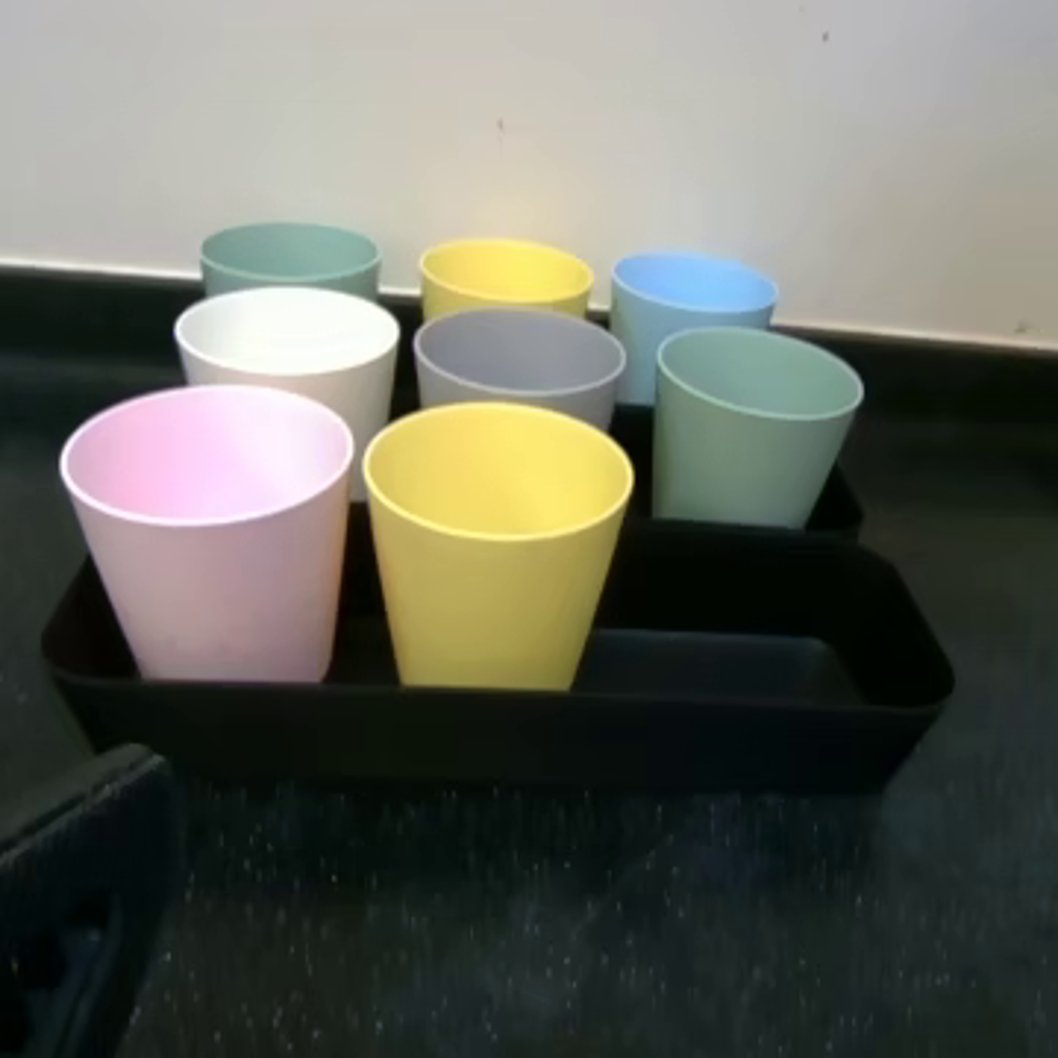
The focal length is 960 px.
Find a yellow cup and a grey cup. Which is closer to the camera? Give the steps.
Yellow cup: at (498, 480), depth ≈ 29.3 cm
Grey cup: at (498, 354), depth ≈ 36.8 cm
Comparison: 29.3 < 36.8
Answer: yellow cup
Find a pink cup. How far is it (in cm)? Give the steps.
Position in the image: (210, 465)
Edges: (207, 386), (207, 677)
Size in pixels = 677 - 386 = 291 px
True size ≈ 8.6 cm
Depth = focal length × true size / size in pixels = 960 × 8.6 / 291 = 28.4 cm
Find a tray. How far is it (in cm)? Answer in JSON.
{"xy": [765, 674], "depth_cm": 34.0}
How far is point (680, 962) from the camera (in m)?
0.243
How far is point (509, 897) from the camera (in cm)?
25.4
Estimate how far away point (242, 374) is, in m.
0.307
